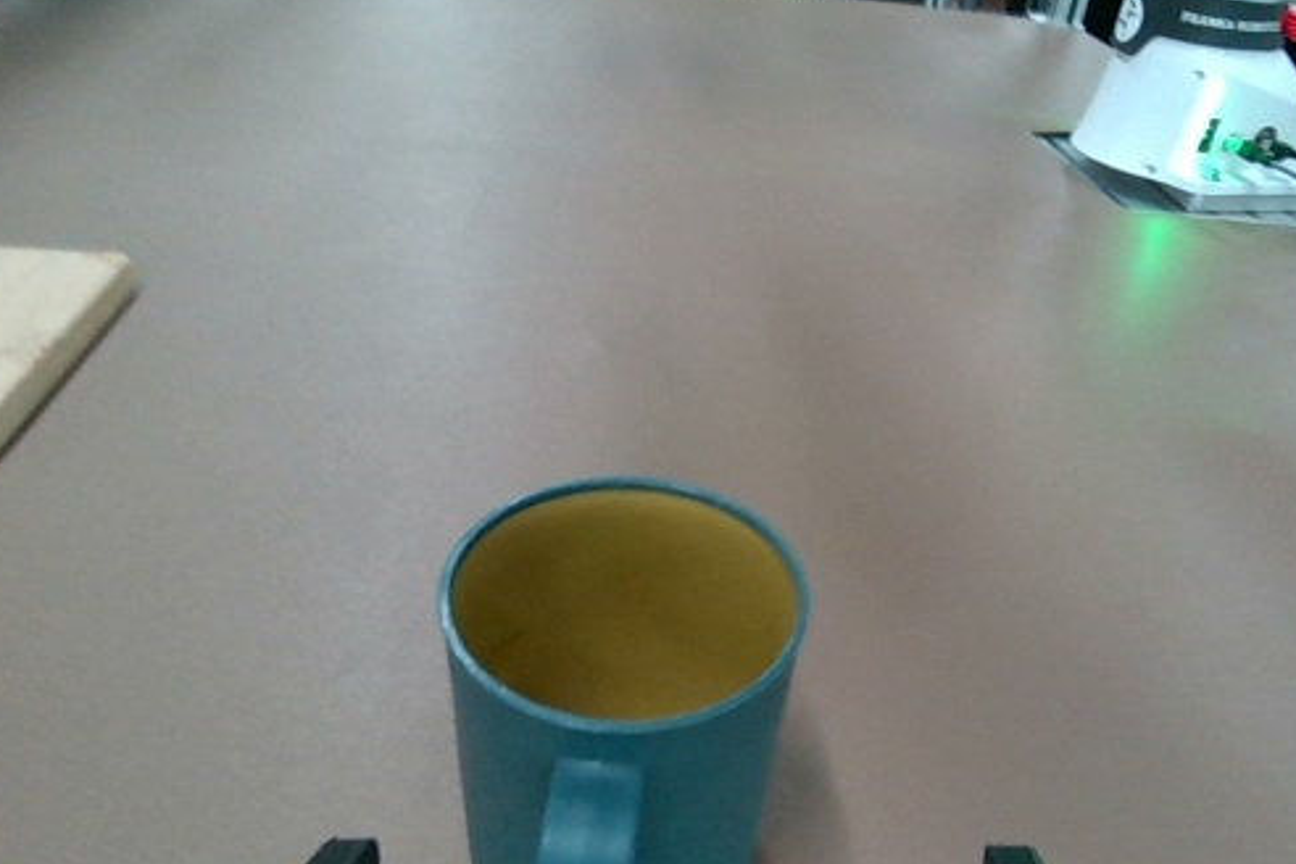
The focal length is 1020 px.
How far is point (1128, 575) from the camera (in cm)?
41.0
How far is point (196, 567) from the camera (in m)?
0.351
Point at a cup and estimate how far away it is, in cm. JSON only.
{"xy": [622, 733], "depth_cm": 19.6}
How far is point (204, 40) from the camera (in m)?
0.870
